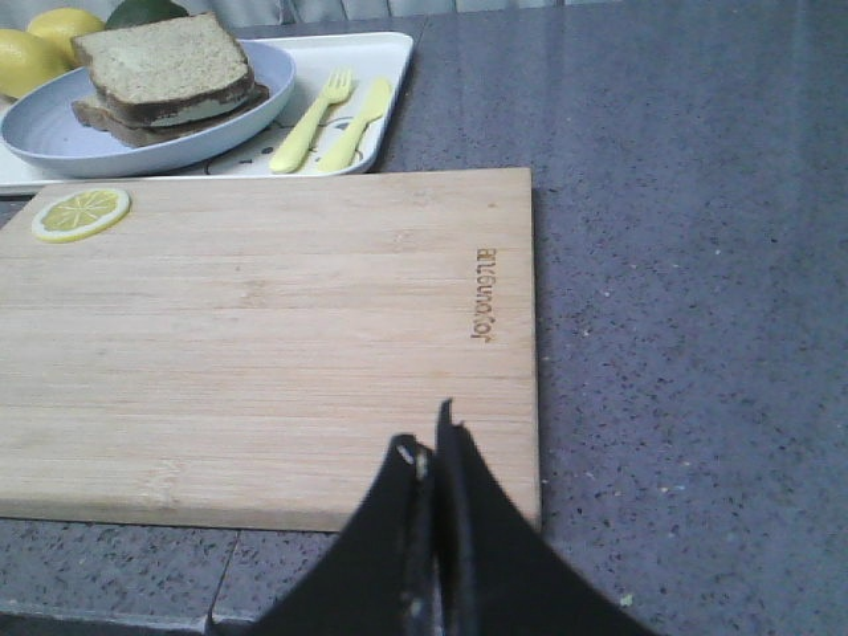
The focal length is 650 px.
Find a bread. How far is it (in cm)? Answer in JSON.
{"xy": [168, 72], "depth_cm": 47.8}
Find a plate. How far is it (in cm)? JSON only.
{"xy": [43, 131], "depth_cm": 52.5}
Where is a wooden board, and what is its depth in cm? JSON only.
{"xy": [216, 361], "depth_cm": 30.2}
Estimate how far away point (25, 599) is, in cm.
24.0
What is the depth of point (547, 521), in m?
0.24
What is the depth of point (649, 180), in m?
0.41
